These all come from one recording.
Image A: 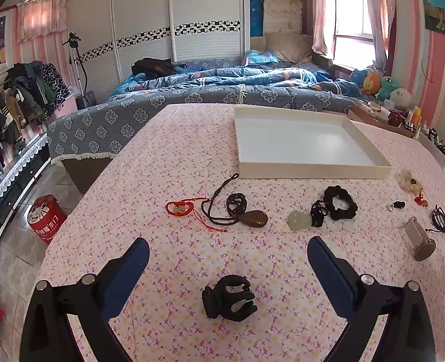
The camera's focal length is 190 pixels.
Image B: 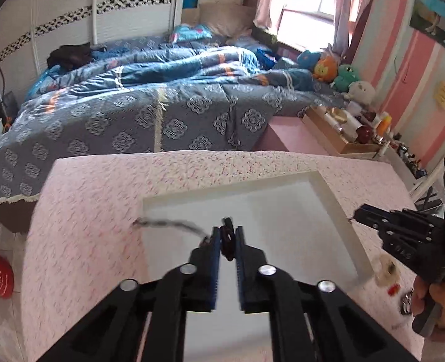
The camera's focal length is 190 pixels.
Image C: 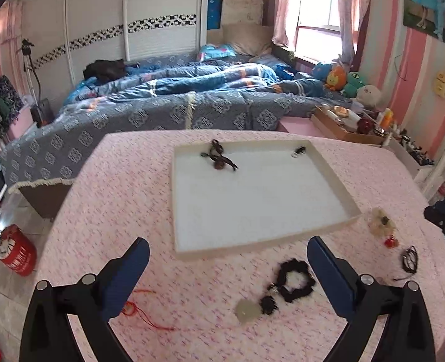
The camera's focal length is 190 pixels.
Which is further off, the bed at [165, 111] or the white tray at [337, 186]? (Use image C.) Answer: The bed is further away.
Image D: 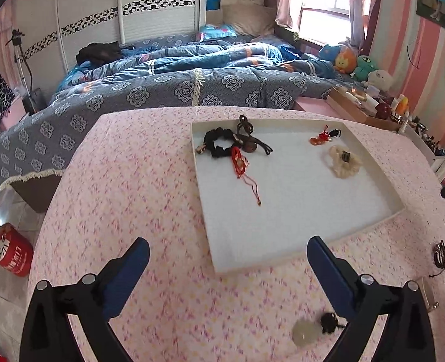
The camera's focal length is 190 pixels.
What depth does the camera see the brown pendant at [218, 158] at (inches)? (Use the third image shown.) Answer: I'd say 15.8 inches.
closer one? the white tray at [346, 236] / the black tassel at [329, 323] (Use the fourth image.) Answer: The closer one is the black tassel.
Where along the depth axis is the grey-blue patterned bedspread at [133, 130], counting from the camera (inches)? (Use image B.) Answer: I'd estimate 22.7 inches.
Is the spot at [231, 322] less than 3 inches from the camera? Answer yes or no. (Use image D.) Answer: No
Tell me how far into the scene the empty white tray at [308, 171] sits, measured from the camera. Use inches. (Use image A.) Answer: Around 11.9 inches.
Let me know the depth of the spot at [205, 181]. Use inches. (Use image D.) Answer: Looks like 10.7 inches.
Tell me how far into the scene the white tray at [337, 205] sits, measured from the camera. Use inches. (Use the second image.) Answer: Roughly 12.4 inches.
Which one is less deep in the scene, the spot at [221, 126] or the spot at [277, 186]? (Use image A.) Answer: The spot at [277, 186] is closer to the camera.
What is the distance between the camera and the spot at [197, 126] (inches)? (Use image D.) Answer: 12.3 inches, roughly.
